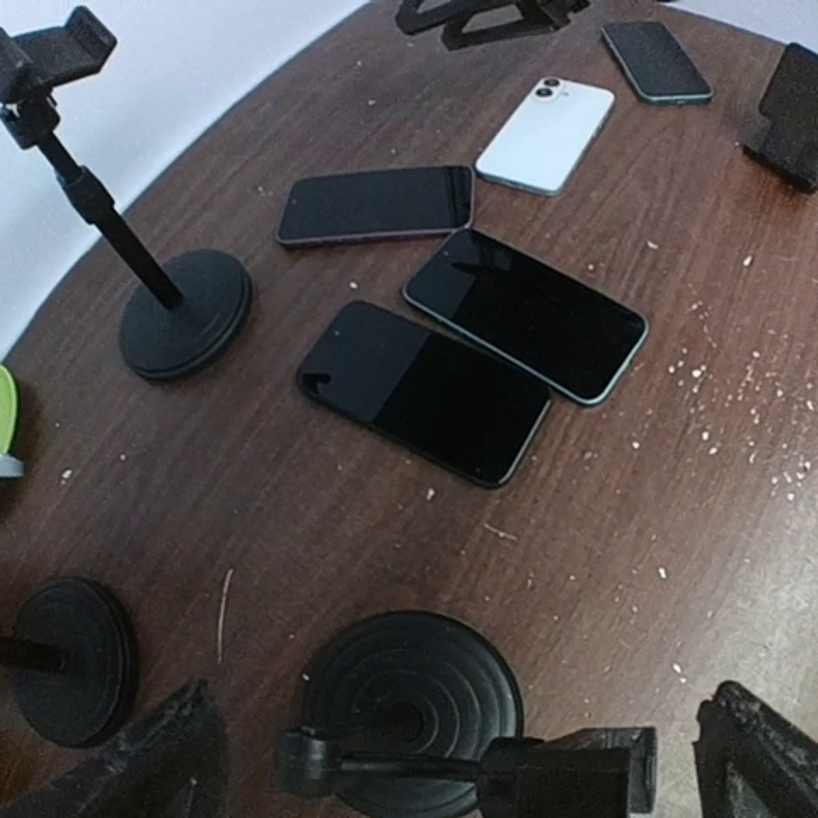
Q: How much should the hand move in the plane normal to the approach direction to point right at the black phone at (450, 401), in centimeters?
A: 0.7 centimeters to the left, 3.5 centimeters down
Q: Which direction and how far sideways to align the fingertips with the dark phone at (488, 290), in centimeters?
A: 1.6 centimeters to the right
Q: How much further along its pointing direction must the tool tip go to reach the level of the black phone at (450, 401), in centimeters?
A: 24.2 centimeters
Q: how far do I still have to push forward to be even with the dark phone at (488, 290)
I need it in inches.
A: 11.6 inches
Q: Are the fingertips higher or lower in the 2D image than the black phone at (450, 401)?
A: lower
